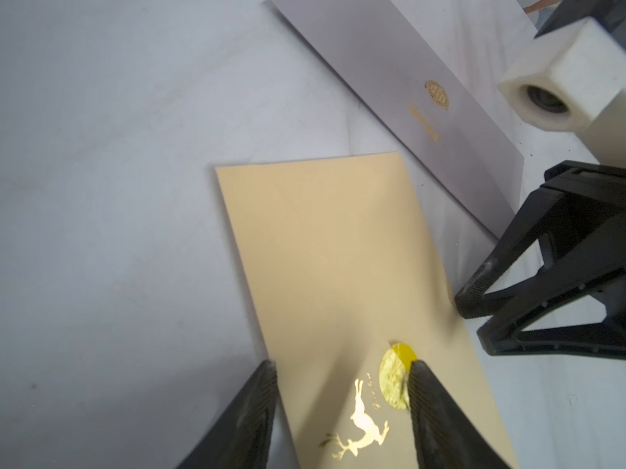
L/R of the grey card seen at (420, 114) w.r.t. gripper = right
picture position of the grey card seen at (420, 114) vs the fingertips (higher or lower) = higher
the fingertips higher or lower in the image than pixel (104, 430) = higher
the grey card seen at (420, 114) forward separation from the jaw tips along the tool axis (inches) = 5.5
